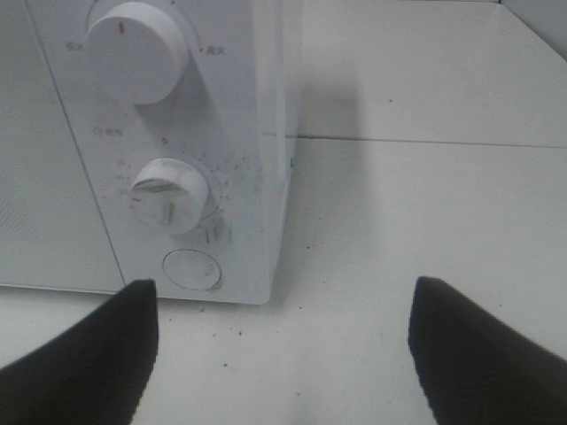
is the button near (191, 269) too far away for the fingertips if they can only reach 0.079 m? Answer in JSON. -> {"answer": true}
The button is fixed. To meet it, should the knob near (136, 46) go farther from the camera or closer to the camera? Reply with one of those two words. Answer in JSON. -> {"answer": "farther"}
Must the knob go left or right to be in the horizontal centre of the picture? Answer in JSON. -> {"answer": "right"}
